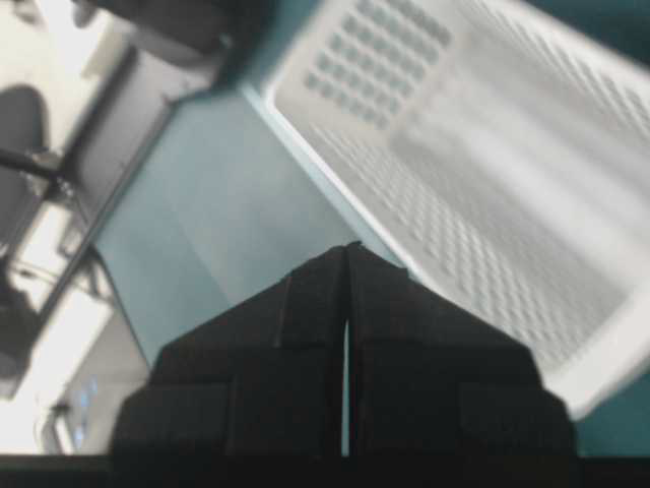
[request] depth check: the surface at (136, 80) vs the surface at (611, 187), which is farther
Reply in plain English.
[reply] The surface at (136, 80), by depth.
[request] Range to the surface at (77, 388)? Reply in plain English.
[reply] Roughly 30.0 inches.
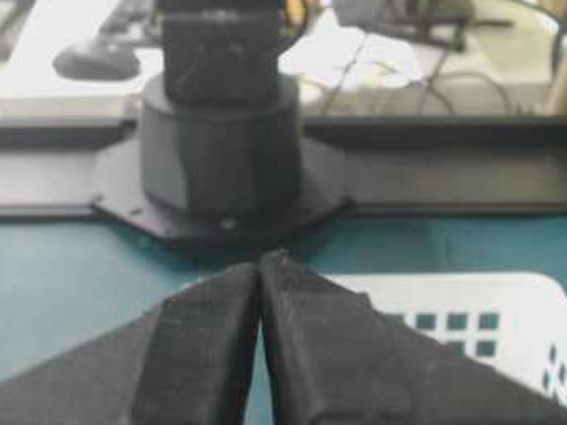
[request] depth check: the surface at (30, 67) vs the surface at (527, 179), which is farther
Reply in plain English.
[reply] The surface at (30, 67), by depth.
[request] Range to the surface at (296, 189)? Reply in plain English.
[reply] Roughly 30.2 inches.
